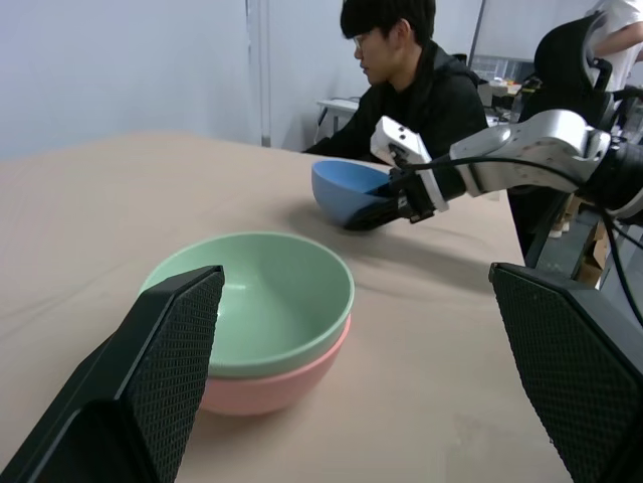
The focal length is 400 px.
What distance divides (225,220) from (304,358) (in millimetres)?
338

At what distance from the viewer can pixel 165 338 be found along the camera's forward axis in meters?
0.068

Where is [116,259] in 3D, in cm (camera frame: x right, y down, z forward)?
(-21.7, 1.7, 41.7)

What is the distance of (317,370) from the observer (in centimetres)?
22.1

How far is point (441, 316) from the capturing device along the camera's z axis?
35.2cm

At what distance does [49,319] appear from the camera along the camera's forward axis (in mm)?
323

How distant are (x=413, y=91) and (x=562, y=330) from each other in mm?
952

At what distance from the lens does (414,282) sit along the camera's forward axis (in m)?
0.405

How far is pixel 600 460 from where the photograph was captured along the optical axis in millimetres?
64

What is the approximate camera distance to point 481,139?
38.1cm

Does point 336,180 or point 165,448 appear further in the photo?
point 336,180

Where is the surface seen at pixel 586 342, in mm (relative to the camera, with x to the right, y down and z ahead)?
(45, 17, 66)

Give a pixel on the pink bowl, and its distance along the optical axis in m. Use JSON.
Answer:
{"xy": [272, 386], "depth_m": 0.206}

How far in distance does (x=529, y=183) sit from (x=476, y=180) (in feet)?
0.158

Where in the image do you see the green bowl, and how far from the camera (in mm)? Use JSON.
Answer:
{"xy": [252, 296], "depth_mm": 315}

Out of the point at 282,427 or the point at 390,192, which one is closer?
the point at 282,427

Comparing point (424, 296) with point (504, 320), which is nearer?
point (504, 320)

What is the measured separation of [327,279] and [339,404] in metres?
0.086

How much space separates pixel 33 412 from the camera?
0.804ft
